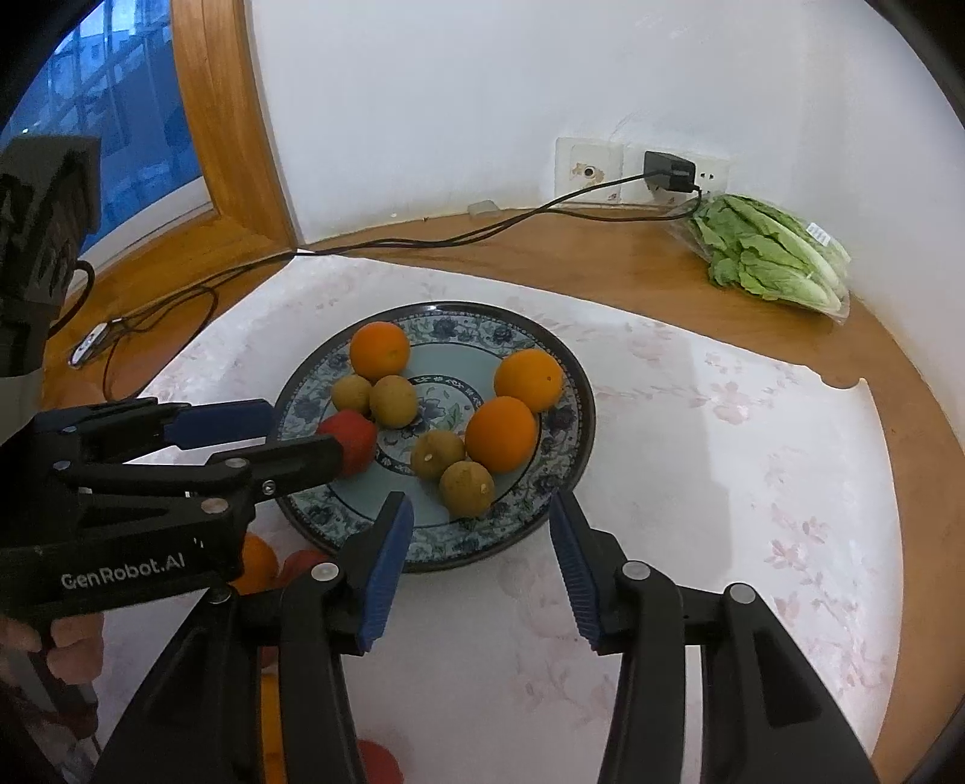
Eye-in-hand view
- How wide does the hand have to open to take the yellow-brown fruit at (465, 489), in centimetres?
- Best guess: 2.4 centimetres.
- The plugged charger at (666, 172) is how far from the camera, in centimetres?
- I'd say 32.6 centimetres.
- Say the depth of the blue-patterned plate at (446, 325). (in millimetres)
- Somewhere near 243 millimetres.
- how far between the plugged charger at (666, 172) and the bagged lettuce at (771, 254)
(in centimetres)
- Best guess: 15.3 centimetres.
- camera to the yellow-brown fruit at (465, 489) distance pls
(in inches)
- Its depth is about 5.9 inches.
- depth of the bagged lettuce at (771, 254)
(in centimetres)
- Roughly 26.5 centimetres from the viewpoint.
